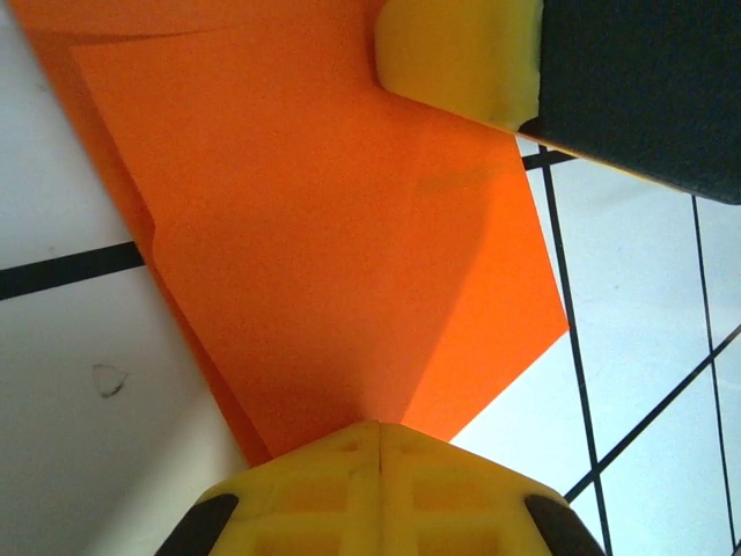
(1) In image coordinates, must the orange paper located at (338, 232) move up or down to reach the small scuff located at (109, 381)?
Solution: Down.
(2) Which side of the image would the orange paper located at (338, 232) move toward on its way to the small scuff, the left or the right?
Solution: Left.
